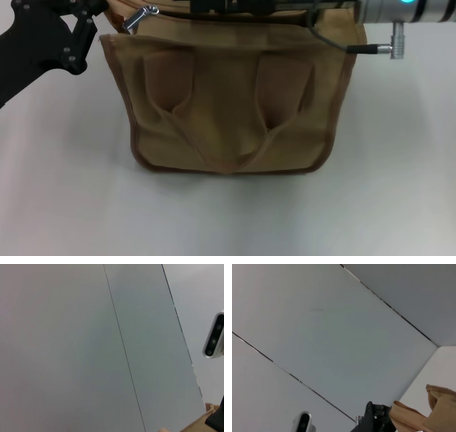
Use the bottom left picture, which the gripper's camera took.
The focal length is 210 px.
lens-to-point at x=165, y=285 distance (m): 0.956
the grey panelled wall at pixel x=88, y=341 depth estimate (m): 0.546
sensor-to-point at x=149, y=334 distance (m): 0.751
